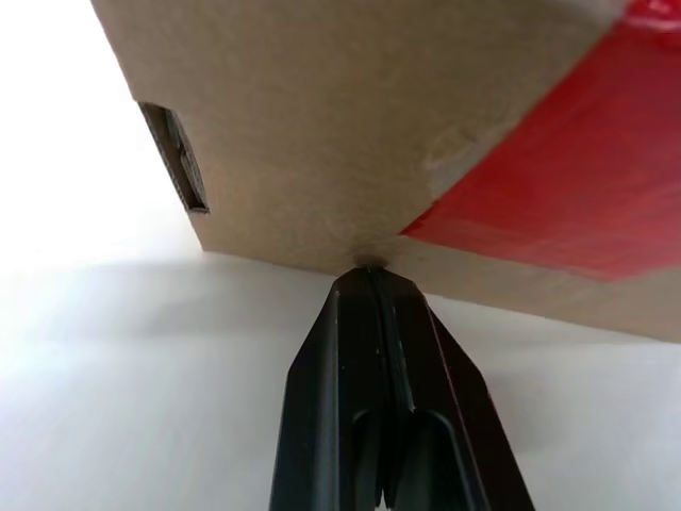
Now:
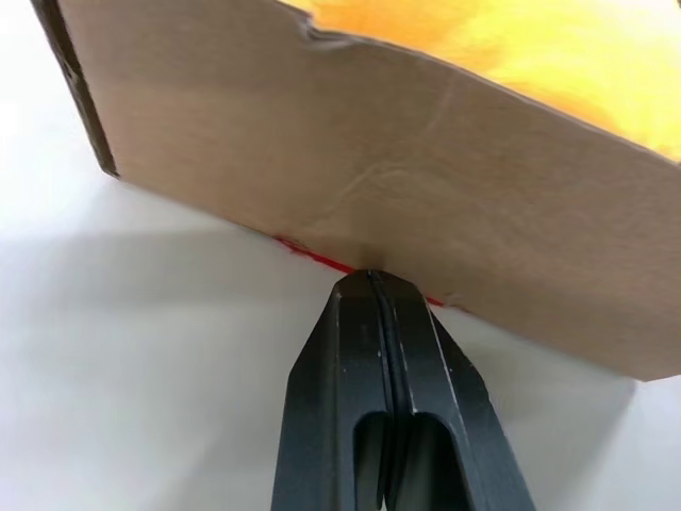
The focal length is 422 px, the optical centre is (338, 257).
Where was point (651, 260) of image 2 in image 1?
out of view
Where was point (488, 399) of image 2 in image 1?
on the gripper
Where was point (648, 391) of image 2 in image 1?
out of view
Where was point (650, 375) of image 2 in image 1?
out of view
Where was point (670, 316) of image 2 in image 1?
out of view
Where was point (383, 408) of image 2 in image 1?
on the gripper
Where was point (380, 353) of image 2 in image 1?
on the gripper
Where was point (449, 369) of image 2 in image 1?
on the gripper
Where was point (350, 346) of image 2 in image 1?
on the gripper
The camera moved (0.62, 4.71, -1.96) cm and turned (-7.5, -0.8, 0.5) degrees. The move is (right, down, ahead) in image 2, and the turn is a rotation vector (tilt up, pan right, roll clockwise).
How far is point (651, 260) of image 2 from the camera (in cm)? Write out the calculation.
Same point in image 1: out of view, so can't triangulate
Depth ~ 6.9 cm
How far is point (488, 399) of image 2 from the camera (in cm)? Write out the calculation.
Same point in image 1: it moves with the camera, so can't triangulate
Depth ~ 6.2 cm
